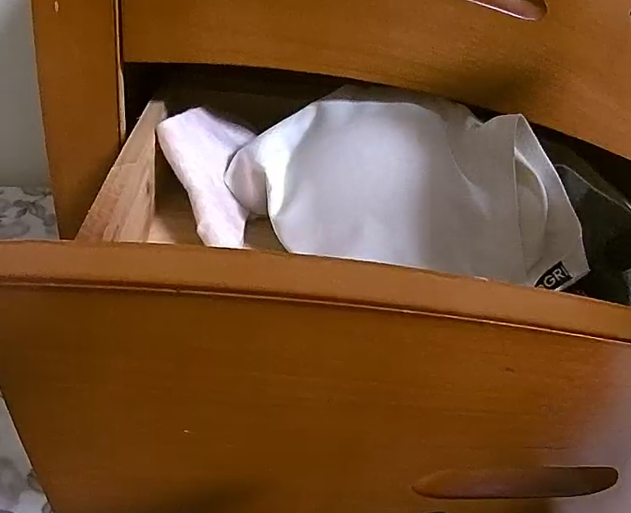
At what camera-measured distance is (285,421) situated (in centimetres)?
13.9

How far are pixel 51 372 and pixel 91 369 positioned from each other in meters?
0.012

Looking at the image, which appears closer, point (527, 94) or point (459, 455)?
point (459, 455)

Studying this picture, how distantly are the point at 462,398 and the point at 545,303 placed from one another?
0.119 feet

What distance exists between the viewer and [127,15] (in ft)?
0.812

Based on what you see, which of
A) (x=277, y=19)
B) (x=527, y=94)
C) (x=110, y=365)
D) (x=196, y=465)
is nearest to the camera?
(x=110, y=365)

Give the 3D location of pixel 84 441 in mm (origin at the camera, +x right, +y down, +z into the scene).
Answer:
(-71, 56, 138)

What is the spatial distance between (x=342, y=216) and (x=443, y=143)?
3.41 inches

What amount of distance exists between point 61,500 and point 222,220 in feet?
0.554

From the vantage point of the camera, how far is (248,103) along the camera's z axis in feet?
1.161

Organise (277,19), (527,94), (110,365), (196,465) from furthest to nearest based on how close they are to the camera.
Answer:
(527,94) > (277,19) > (196,465) > (110,365)

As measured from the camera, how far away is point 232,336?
119 millimetres

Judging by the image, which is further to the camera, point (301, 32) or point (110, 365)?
point (301, 32)

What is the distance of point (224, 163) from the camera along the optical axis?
11.89 inches

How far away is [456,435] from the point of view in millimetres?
149

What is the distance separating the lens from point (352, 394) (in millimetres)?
135

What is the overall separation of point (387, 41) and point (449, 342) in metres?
0.204

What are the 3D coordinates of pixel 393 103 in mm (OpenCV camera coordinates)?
(50, -93, 301)

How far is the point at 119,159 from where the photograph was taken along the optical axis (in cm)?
22.9

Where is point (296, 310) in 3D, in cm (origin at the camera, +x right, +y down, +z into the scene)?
(-0.4, 1.2, 11.7)

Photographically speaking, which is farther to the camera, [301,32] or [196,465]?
[301,32]

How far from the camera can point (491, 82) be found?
0.946 feet

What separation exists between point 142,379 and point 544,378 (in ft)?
0.377
